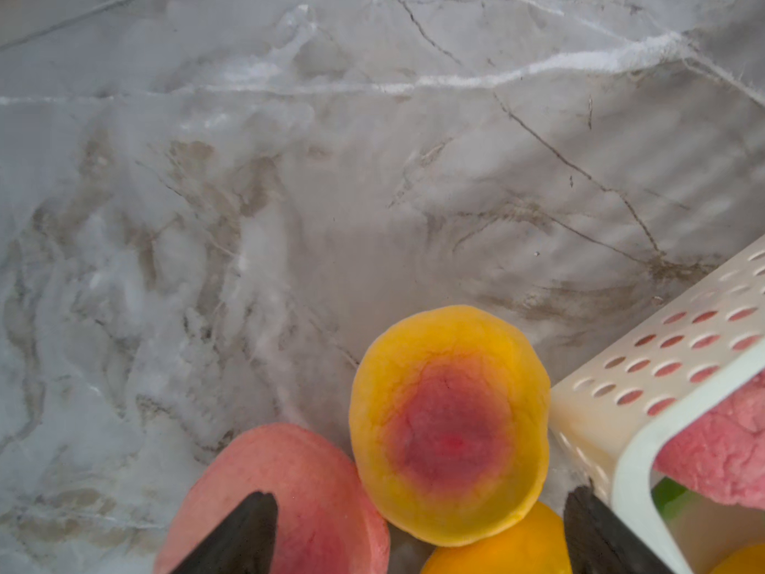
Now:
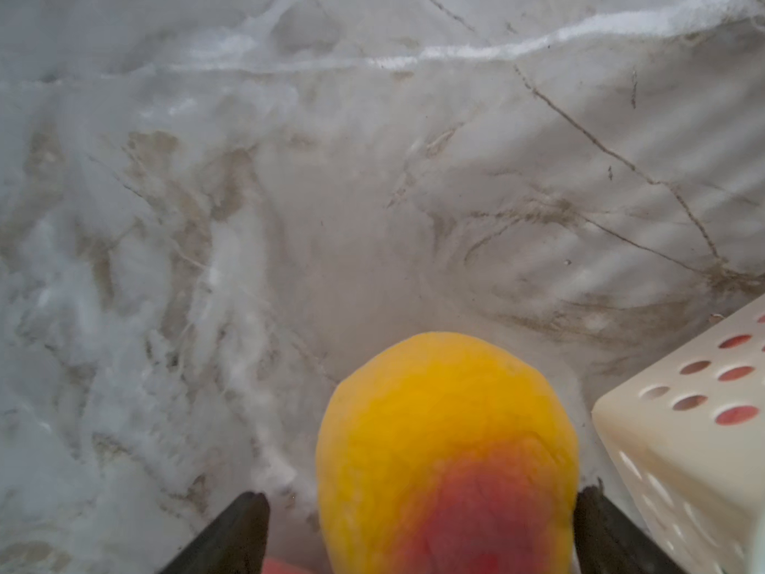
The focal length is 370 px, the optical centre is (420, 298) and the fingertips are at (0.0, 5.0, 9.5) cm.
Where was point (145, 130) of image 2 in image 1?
[185, 139]
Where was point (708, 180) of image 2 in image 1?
[650, 188]
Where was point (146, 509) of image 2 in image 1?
[182, 460]
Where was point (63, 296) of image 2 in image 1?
[112, 279]
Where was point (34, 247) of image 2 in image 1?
[87, 237]
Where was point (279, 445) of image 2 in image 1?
[297, 405]
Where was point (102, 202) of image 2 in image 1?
[147, 200]
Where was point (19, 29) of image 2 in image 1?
[77, 53]
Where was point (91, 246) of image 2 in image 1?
[137, 236]
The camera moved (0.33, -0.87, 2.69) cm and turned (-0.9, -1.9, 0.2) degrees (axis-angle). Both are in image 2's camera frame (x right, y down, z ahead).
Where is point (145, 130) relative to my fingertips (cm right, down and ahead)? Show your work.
Match in image 1: (185, 139)
Lens distortion: small
Corrected for the turn = (185, 139) rotated by (0.9, 1.9, -0.2) degrees = (200, 136)
Parallax in x = 200 − 145 = 55 px
Pixels from centre = 200 − 420 = -220 px
Depth = (focal length × move right − pixels from centre × move ahead) / parallax = (370 × 0.33 − (-220) × 2.69) / 55 = (122.1 − (-591.8)) / 55 = 713.9 / 55 = 13.0 cm
Right of the camera ≈ -9.7 cm
Down from the camera ≈ -5.5 cm
From the fingertips = (right, down, depth) − fingertips = (-9.7, -5.5, 13.0) − (0.0, 5.0, 9.5) = (-9.7, -10.5, 3.5) cm
Between the fingers? no
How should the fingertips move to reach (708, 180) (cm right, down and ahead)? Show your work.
Match in image 1: (650, 188)
Lens distortion: small
Corrected for the turn = (650, 188) rotated by (0.9, 1.9, -0.2) degrees = (668, 178)
Parallax in x = 668 − 708 = -40 px
Pixels from centre = 668 − 420 = 248 px
Depth = (focal length × move right − pixels from centre × move ahead) / parallax = (370 × 0.33 − 248 × 2.69) / (-40) = (122.1 − 667.12) / (-40) = -545.02 / (-40) = 13.6 cm
Right of the camera ≈ 10.6 cm
Down from the camera ≈ -4.1 cm
From the fingertips = (right, down, depth) − fingertips = (10.6, -4.1, 13.6) − (0.0, 5.0, 9.5) = (10.6, -9.1, 4.1) cm
Between the fingers? no
